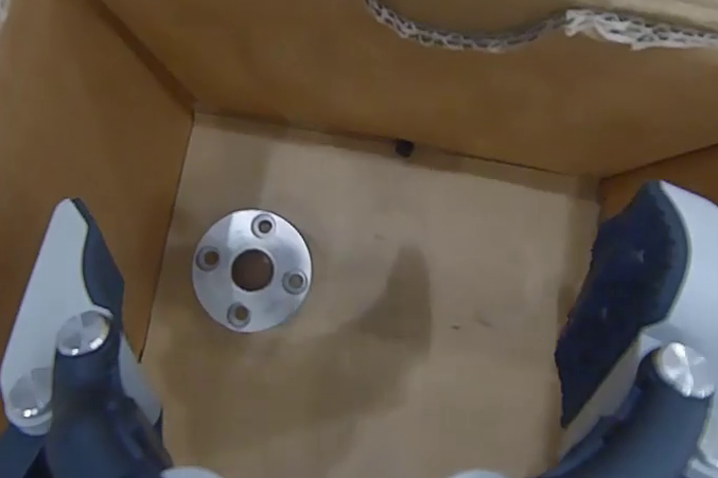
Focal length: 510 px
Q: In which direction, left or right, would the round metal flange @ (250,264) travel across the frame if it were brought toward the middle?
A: right
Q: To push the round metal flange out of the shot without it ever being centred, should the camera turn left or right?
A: right
